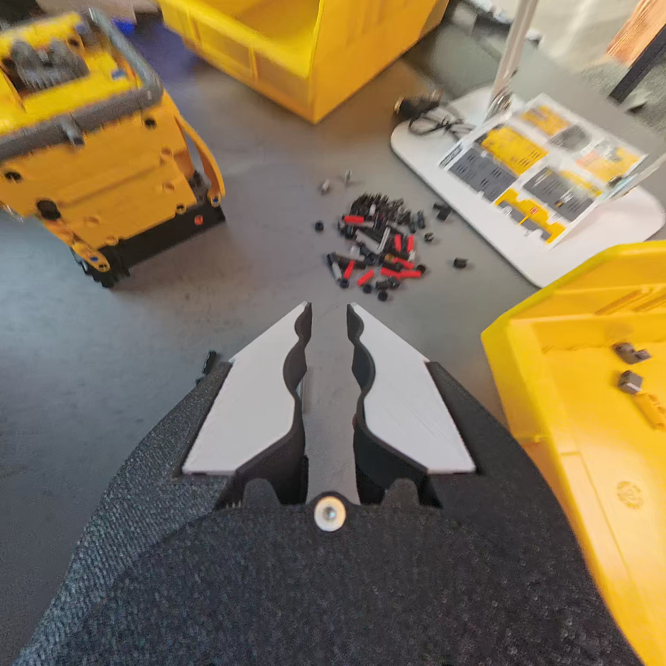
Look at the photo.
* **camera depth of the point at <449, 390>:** 0.084 metres.
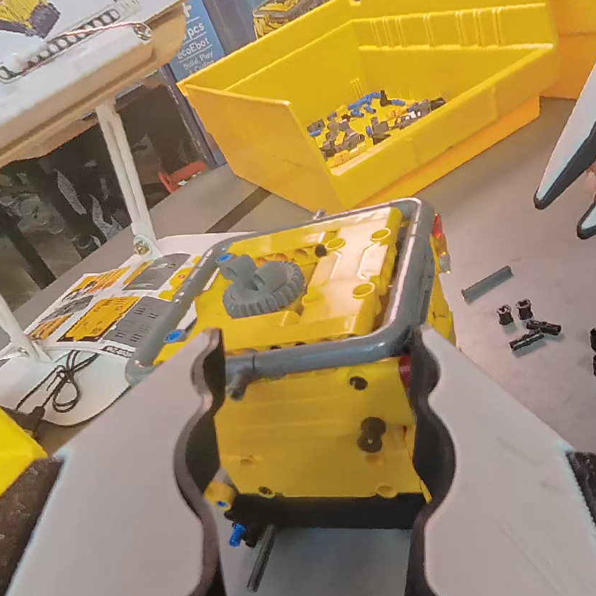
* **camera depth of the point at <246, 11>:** 0.674 metres.
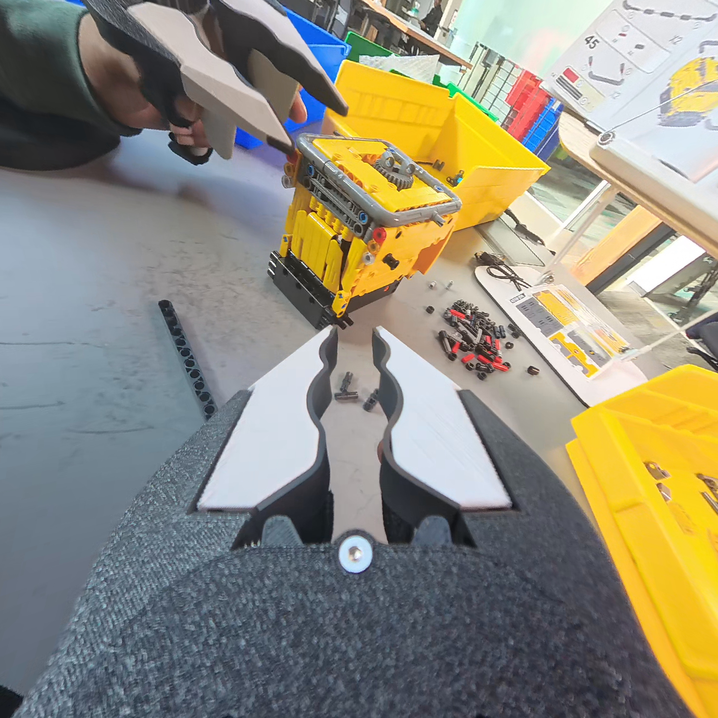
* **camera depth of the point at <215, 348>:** 0.194 metres.
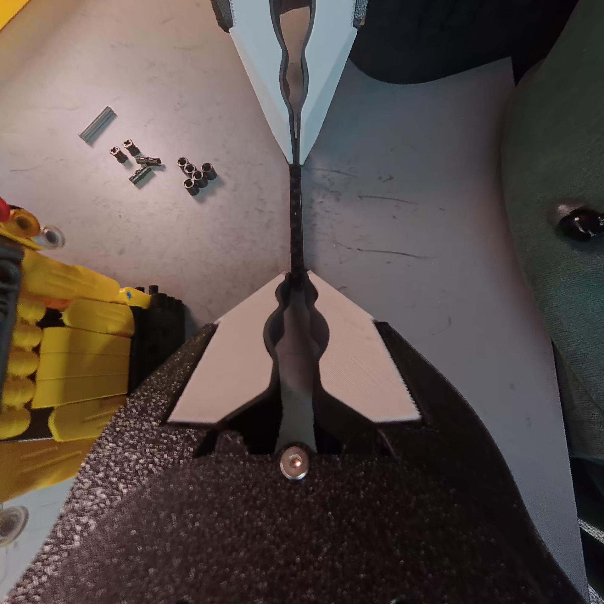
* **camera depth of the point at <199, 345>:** 0.086 metres.
